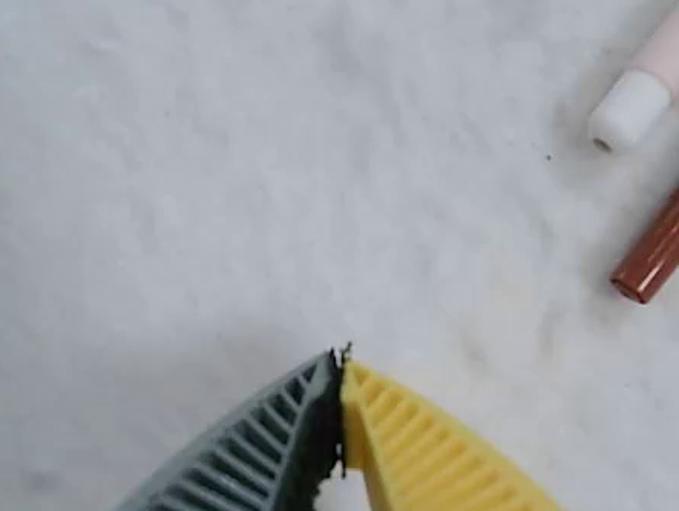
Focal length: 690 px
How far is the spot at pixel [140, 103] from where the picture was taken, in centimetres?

15.8 centimetres

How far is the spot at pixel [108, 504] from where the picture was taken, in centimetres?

15.1 centimetres

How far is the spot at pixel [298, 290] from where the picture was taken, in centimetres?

14.9 centimetres

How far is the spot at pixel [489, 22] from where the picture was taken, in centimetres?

14.7 centimetres

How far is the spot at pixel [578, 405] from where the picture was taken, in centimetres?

14.1 centimetres

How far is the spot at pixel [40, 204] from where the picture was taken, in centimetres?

15.9 centimetres

